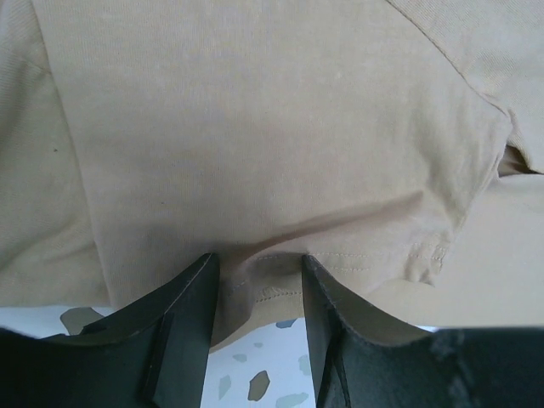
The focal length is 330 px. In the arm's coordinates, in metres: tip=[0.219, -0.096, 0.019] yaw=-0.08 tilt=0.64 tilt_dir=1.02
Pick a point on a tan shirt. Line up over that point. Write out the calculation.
Tan shirt: pixel (261, 133)
Spot straight below the gripper: (255, 256)
Offset right in the picture ≈ 0.004 m
Offset up in the picture ≈ 0.055 m
Picture right, in the arm's axes = (cos(yaw), sin(yaw)) = (cos(-0.08), sin(-0.08)) = (0.997, -0.080)
Picture up, in the arm's axes = (-sin(yaw), cos(yaw)) = (0.080, 0.997)
Move = offset right × picture right + offset up × picture up = 0.004 × (0.997, -0.080) + 0.055 × (0.080, 0.997) = (0.008, 0.055) m
New position = tip + move = (0.219, -0.096) + (0.008, 0.055) = (0.227, -0.041) m
Distance to move = √(0.008² + 0.055²) = 0.056 m
Lined up before moving (within 0.02 m)? 0.056 ≥ 0.02, so no
